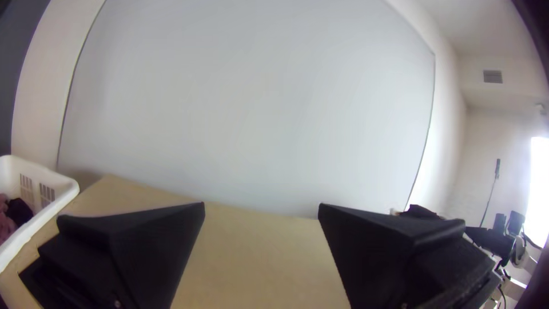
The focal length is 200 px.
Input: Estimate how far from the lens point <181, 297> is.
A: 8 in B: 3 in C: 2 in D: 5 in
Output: A
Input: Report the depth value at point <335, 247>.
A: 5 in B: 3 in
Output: B
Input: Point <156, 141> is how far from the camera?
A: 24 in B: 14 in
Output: A
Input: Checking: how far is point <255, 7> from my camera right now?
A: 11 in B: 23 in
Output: B
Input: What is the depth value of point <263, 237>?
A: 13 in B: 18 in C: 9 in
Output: B
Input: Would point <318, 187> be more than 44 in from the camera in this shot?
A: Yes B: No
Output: B
